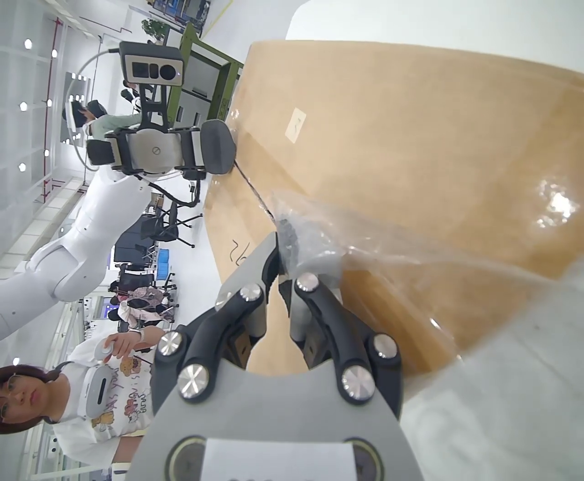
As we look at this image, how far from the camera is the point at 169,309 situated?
12.105 ft

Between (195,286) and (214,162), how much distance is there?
2988 mm

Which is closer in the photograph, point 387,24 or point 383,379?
point 383,379

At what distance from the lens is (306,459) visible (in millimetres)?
44

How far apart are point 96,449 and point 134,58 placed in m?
1.07

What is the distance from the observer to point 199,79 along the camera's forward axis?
1410mm

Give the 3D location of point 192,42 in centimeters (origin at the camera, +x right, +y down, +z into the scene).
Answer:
(-52.4, -112.0, 121.4)

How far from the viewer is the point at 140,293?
3.40 m

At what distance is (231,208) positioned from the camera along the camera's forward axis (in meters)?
0.25

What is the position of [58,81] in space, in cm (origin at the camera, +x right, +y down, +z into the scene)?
(-517.2, -349.5, 451.5)

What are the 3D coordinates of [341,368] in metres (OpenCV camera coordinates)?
(0.017, 0.039, 0.060)

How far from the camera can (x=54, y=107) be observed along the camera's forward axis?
4.67 metres

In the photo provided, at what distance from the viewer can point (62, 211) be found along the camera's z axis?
4.99 metres

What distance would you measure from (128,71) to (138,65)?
1.3cm

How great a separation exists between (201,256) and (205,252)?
173 millimetres

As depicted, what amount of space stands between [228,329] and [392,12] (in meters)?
0.43

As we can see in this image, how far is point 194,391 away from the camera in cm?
5.4

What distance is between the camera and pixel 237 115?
26.1cm

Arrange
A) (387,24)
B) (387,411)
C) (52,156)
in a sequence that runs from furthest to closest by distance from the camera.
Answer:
(52,156) → (387,24) → (387,411)

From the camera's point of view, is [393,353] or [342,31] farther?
[342,31]

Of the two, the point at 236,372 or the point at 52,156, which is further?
the point at 52,156

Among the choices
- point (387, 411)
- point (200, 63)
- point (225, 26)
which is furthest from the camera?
point (225, 26)

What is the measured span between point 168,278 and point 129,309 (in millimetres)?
713
